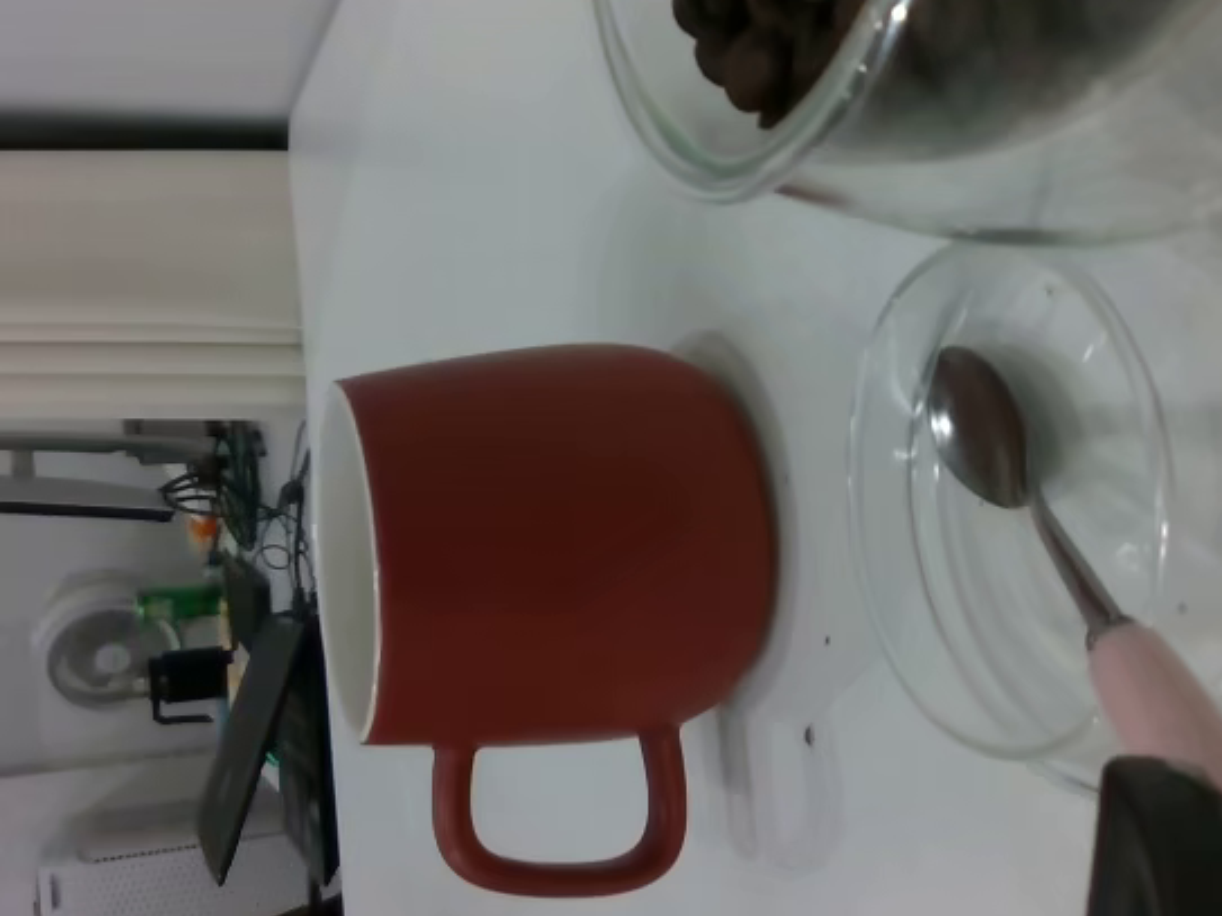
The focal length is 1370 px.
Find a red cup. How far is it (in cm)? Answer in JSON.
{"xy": [547, 527], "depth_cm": 27.2}
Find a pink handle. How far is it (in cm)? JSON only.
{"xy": [1162, 716], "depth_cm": 13.0}
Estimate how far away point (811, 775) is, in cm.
29.4
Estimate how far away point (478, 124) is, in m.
0.49
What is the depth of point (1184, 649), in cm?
19.1
